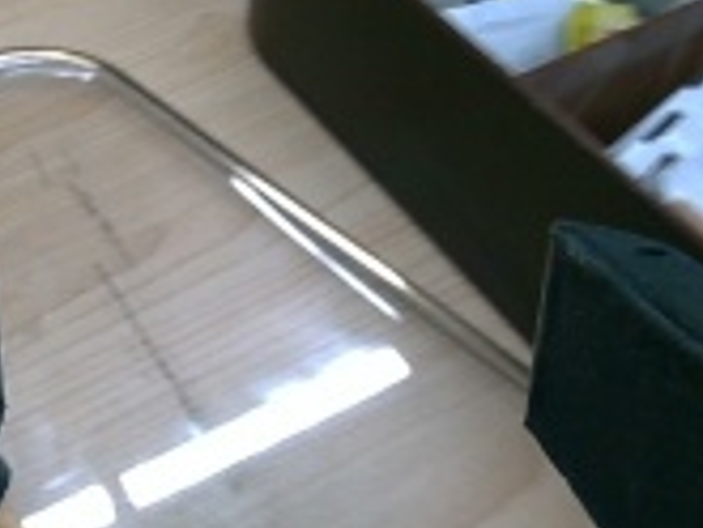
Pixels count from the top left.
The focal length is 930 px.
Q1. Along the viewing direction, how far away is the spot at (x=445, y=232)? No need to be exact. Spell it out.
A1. Ten inches

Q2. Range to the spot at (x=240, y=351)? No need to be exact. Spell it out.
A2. Nine inches

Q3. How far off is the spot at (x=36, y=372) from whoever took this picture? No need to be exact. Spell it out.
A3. Nine inches

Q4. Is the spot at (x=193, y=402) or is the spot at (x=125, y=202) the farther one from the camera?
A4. The spot at (x=125, y=202)

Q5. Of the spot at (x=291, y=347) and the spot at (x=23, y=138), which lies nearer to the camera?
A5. The spot at (x=291, y=347)

